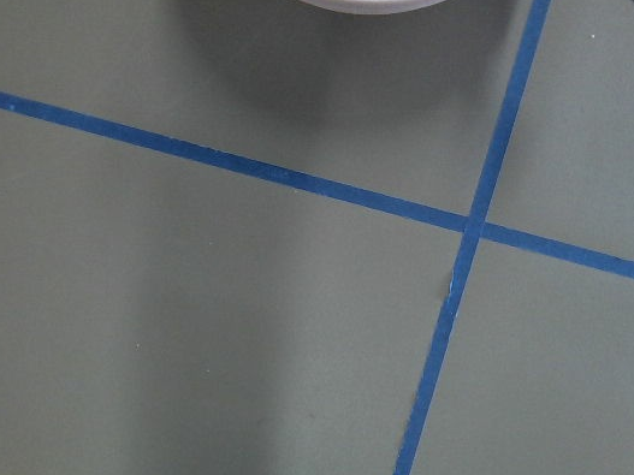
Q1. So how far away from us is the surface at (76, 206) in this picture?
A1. 34.0 cm

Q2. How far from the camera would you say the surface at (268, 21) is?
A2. 32.7 cm

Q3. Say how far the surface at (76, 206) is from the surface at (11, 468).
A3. 17.4 cm

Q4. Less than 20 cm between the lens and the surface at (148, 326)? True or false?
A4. False

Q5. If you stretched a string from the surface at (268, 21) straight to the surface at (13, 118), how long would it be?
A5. 16.5 cm

